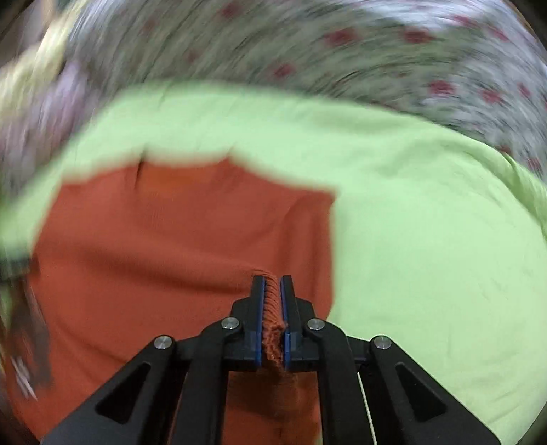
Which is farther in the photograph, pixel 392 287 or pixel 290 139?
pixel 290 139

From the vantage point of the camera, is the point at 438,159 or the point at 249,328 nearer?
the point at 249,328

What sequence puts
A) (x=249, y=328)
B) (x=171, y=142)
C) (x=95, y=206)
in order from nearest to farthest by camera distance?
1. (x=249, y=328)
2. (x=95, y=206)
3. (x=171, y=142)

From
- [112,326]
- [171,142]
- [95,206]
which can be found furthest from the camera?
[171,142]

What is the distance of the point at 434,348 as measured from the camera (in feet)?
0.397

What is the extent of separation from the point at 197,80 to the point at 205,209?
0.923ft

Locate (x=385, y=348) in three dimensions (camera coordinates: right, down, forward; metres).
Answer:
(0.039, 0.043, 0.059)

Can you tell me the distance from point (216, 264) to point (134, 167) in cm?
19.7

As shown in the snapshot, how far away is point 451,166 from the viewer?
21.4 cm

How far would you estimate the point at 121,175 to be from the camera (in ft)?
0.789

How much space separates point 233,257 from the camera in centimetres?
17.9

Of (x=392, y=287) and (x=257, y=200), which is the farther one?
(x=257, y=200)

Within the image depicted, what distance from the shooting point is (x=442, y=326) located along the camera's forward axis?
0.130 meters

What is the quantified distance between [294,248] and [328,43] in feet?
0.889

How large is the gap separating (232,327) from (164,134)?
312mm

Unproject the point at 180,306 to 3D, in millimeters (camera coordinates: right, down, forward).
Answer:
(-73, 66, 152)

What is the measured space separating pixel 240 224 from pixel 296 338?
0.141m

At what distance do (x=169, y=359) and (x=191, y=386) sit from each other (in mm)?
15

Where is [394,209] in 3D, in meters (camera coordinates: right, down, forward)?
(0.125, -0.013, 0.201)

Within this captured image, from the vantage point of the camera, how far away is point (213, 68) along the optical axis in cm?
29.3

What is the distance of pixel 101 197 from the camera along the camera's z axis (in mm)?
220

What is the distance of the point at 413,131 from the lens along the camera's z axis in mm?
232

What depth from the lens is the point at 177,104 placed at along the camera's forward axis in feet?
1.004
